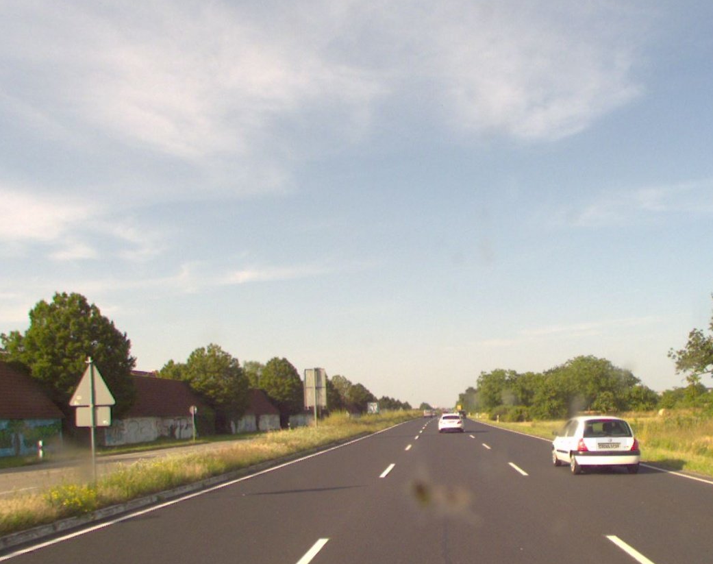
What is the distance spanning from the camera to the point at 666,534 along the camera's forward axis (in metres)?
7.35

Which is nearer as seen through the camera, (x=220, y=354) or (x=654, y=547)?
(x=654, y=547)

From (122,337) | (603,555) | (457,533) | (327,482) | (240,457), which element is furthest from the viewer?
(122,337)

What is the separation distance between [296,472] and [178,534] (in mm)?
9258

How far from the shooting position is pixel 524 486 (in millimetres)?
13020

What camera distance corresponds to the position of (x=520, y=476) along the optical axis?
48.6 feet

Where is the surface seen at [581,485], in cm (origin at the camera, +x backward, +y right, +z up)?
(-1273, 462, -408)

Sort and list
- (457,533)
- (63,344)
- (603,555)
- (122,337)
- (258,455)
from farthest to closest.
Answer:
(122,337)
(63,344)
(258,455)
(457,533)
(603,555)

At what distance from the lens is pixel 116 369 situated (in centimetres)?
5174

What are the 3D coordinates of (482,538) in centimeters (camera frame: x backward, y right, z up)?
(-744, 151, -301)

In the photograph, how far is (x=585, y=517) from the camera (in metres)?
8.83

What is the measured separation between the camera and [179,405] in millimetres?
72057

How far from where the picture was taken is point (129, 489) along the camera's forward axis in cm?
1177

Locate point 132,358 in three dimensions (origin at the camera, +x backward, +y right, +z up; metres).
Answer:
(-54.01, -17.06, -6.16)

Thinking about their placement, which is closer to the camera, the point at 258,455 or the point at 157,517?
the point at 157,517

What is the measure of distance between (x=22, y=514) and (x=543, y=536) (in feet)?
22.3

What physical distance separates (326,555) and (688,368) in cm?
3764

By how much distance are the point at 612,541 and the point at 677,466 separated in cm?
1031

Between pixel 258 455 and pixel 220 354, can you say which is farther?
pixel 220 354

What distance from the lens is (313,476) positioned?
16.4m

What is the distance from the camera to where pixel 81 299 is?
54150 mm

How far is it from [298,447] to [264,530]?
664 inches

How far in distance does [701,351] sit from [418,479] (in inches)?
1151
